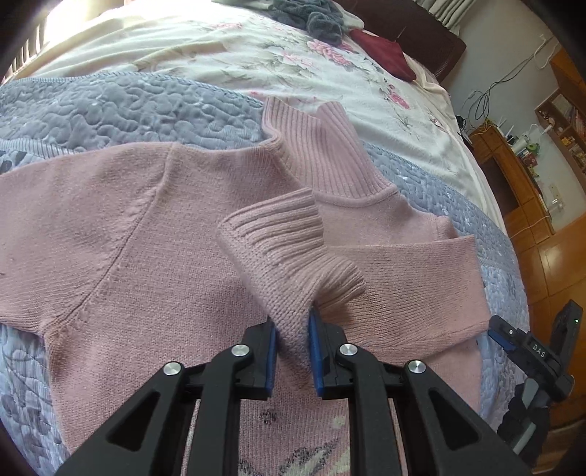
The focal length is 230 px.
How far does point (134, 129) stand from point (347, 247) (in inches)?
9.96

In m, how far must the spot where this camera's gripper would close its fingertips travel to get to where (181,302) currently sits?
0.07

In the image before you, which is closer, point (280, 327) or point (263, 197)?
point (280, 327)

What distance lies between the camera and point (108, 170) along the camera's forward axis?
135 mm

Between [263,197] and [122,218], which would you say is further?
[263,197]

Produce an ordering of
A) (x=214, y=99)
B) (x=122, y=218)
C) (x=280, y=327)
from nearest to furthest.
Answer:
(x=280, y=327) < (x=122, y=218) < (x=214, y=99)

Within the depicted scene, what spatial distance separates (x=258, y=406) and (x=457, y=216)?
0.43 metres

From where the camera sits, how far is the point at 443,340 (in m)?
0.20

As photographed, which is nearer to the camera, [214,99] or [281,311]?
[281,311]

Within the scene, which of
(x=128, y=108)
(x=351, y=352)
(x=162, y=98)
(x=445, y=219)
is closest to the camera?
(x=351, y=352)

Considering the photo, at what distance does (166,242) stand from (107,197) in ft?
0.23

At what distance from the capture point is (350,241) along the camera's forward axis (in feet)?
0.73

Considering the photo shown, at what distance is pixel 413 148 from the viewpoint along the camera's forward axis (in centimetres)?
37.3

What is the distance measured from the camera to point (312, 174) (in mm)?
236

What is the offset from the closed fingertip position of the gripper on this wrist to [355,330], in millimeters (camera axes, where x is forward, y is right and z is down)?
(42, 52, 32)

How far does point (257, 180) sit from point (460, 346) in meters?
0.31

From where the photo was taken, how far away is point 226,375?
0.06 meters

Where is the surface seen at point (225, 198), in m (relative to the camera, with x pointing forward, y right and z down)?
(0.186, -0.058, -0.044)

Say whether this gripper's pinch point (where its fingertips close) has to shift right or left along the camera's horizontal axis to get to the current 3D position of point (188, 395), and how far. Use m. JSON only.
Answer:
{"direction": "left", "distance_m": 0.034}

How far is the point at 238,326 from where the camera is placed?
143mm

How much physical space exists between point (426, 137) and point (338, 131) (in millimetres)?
379

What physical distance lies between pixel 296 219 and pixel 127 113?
0.22 m

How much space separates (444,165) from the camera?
420 millimetres

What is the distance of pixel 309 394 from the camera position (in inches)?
5.37

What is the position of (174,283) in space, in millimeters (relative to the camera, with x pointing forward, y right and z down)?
(137, -80, 23)

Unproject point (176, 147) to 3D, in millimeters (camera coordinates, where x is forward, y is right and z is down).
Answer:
(170, -106, -93)

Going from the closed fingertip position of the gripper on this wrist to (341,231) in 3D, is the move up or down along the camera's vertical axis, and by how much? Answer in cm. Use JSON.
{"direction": "up", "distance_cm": 5.3}
